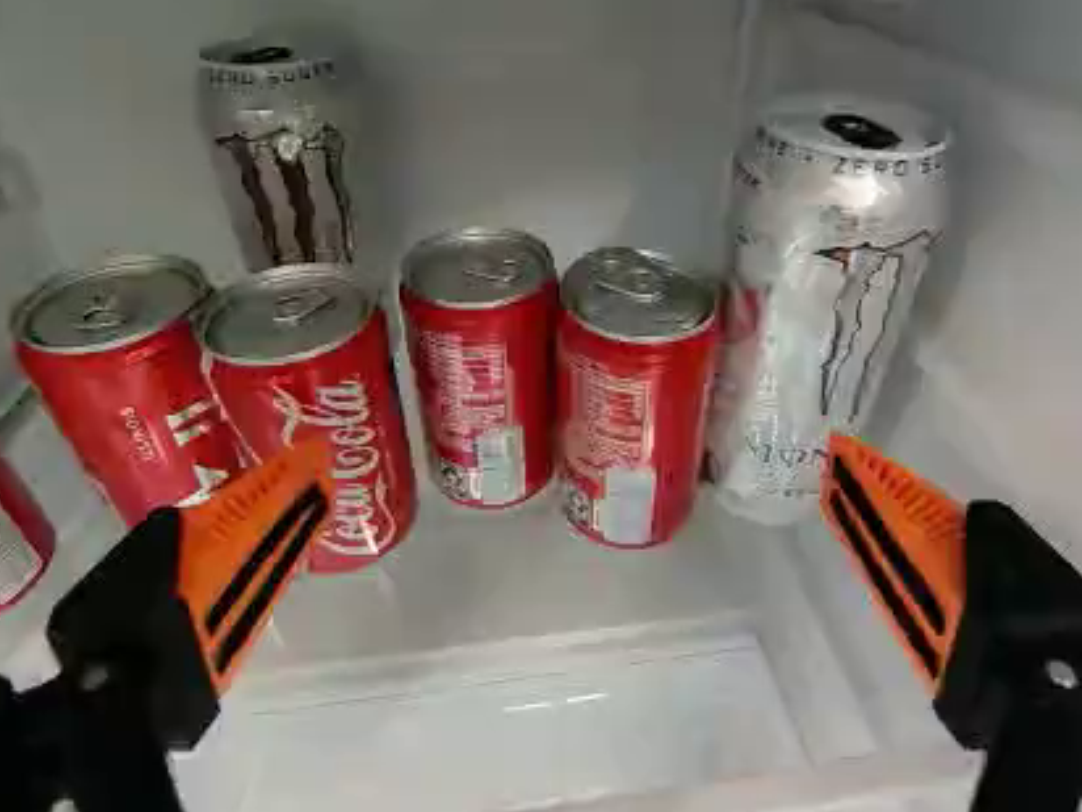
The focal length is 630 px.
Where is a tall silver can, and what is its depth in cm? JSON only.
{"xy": [831, 311], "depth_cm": 19.4}
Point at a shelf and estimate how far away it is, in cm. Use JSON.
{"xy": [497, 723], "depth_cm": 36.6}
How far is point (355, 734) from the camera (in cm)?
36.1
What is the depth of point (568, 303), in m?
0.205
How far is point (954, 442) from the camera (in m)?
0.220
